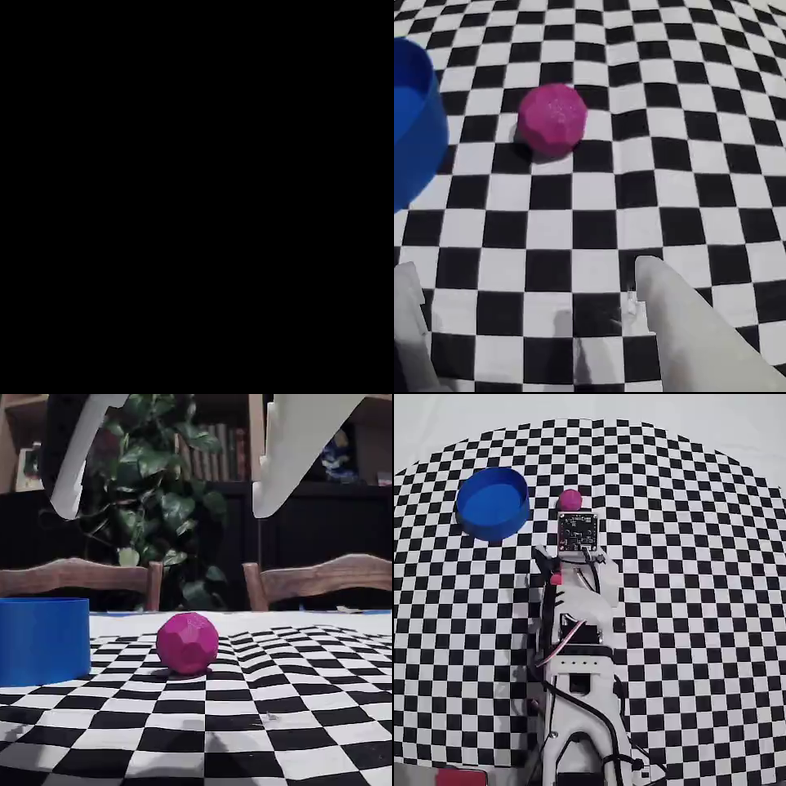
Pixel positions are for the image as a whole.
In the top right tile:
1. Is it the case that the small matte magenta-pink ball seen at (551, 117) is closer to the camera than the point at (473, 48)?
yes
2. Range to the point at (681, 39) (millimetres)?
268
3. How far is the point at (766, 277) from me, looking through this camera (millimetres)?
188
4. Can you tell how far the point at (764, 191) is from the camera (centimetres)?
21.4
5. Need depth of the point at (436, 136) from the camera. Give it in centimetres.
20.6
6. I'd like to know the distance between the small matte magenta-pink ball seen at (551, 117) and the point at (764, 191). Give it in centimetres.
11.2
